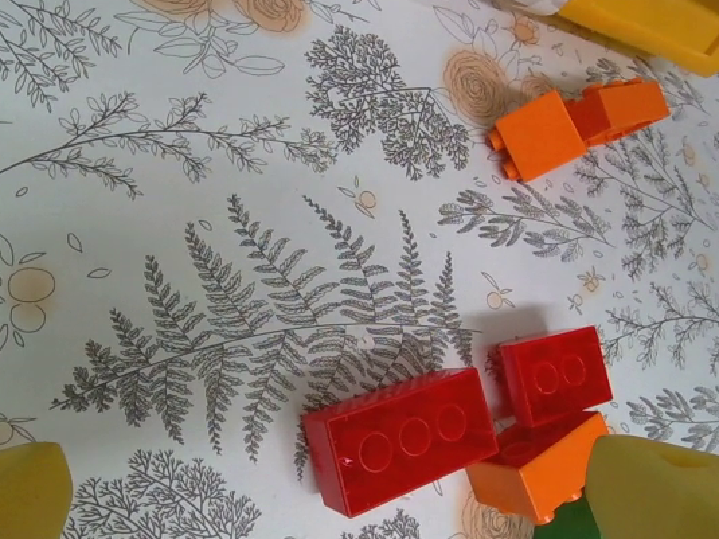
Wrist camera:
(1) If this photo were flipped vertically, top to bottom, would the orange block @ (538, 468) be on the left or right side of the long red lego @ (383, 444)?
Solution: right
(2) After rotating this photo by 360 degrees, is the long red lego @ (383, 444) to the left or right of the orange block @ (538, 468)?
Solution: left
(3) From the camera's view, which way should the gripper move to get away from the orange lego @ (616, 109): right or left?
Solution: left
